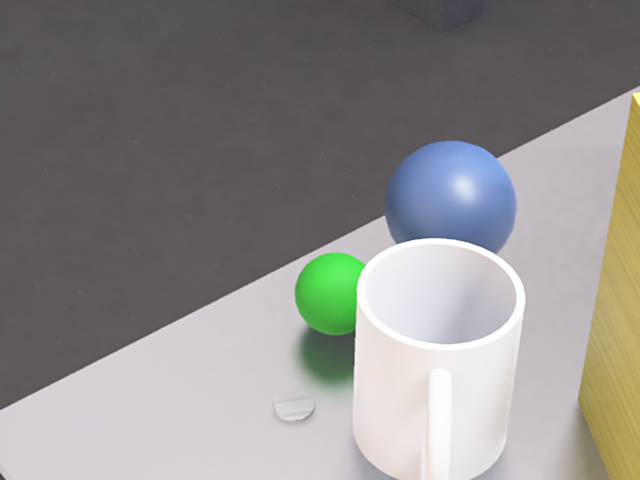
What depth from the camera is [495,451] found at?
24.37 inches

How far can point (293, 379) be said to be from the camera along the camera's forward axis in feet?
2.173

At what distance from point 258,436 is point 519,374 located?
12.9 cm

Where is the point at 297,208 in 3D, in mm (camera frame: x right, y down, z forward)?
(-34, -47, 2097)

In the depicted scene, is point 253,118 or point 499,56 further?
point 499,56

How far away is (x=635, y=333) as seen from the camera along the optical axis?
568mm

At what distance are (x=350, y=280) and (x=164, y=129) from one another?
1622 mm

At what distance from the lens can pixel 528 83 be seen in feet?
7.758

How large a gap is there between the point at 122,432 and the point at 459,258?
6.72 inches

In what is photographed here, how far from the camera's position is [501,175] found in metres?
0.692

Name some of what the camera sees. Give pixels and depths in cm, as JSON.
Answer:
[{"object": "mug", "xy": [435, 376], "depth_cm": 56.3}]

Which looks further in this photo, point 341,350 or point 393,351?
point 341,350

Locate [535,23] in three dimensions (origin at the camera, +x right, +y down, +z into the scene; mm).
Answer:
(385, -387, 2515)

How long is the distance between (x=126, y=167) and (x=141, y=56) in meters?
0.320

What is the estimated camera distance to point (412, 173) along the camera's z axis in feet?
2.263

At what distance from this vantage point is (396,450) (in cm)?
60.5

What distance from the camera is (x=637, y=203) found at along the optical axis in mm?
552

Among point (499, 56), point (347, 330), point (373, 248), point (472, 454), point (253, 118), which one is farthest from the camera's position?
point (499, 56)
